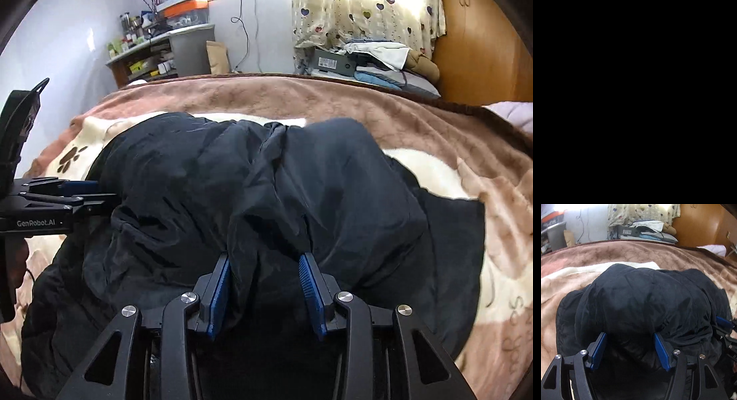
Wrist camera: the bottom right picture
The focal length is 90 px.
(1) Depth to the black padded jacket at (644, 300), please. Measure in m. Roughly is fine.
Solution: 0.12 meters
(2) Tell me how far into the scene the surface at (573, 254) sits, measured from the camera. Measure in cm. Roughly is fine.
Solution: 33 centimeters
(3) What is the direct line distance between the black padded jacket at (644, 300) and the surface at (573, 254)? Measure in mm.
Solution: 466 millimeters
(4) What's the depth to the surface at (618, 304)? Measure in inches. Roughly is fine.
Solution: 4 inches
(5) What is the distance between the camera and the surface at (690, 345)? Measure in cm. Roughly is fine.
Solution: 12 centimeters
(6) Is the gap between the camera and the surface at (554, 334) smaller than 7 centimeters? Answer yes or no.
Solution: no
